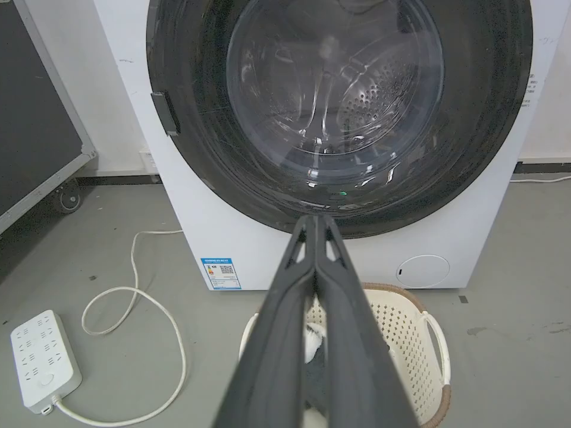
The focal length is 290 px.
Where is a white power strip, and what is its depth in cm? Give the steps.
Position in the image: (49, 375)
Edges: (17, 373), (71, 353)
Size in the image = √((71 − 17)² + (373 − 353)²) = 58 px
True size ≈ 11.1 cm
Depth = focal length × true size ÷ size in the image = 290 × 11.1 ÷ 58 = 55.5 cm
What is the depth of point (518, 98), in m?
0.363
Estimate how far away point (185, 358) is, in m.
0.598
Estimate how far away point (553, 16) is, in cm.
34.4
